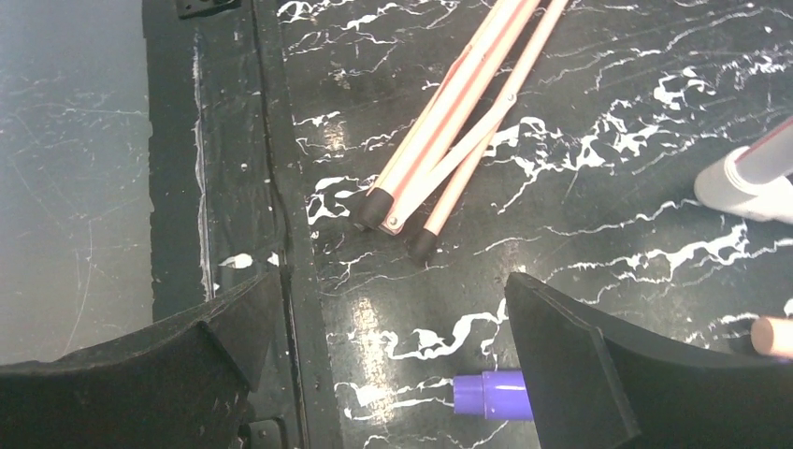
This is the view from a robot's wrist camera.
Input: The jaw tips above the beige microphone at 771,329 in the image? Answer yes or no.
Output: yes
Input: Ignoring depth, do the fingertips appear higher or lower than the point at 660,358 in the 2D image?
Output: higher
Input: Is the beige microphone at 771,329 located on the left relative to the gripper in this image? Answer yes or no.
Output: no
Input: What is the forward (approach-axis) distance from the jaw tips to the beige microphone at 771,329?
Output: about 3.2 cm
